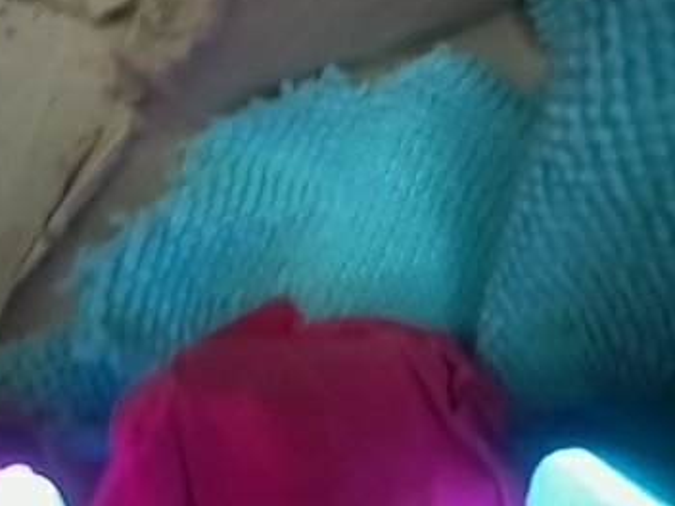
Tell me the distance from the camera to the spot at pixel (108, 104). Report lengths in cm. Return JSON. Answer: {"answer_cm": 8.2}
In the actual world, the spot at pixel (156, 257) is how far from the spot at pixel (190, 232) in cm? Return JSON. Answer: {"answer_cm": 0.5}
From the spot at pixel (37, 204), how far is the spot at pixel (69, 342) in cm? Return JSON. Answer: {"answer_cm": 1.9}
Could you work out the distance between the spot at pixel (271, 131) and the spot at pixel (108, 104) in cm? Return JSON. Answer: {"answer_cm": 2.2}
What's the distance from my viewpoint to the spot at pixel (37, 204) in cm? Return JSON. Answer: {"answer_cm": 8.2}
Camera distance of the spot at pixel (271, 131) in cm? Return JSON. Answer: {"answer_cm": 8.2}
